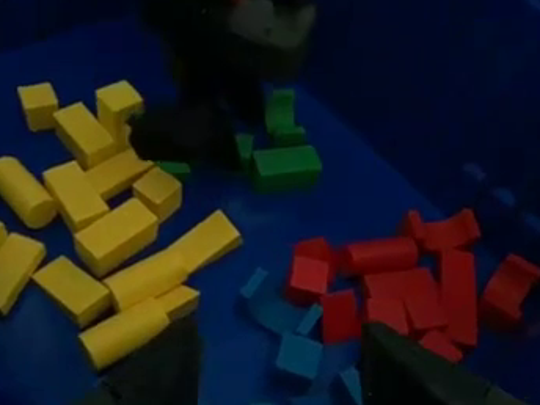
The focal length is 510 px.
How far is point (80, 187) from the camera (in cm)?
41.5
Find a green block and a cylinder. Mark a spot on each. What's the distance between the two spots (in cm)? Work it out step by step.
Green block: at (288, 167), depth ≈ 46.3 cm
Cylinder: at (19, 186), depth ≈ 40.8 cm
Difference in the image plane ≈ 22.4 cm
Depth difference = 46.3 - 40.8 = 5.5 cm
Straight-line distance = √(difference in the image plane² + depth difference²) = √(22.4² + 5.5²) = 23.1 cm
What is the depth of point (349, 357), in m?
0.390
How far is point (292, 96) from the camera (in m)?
0.507
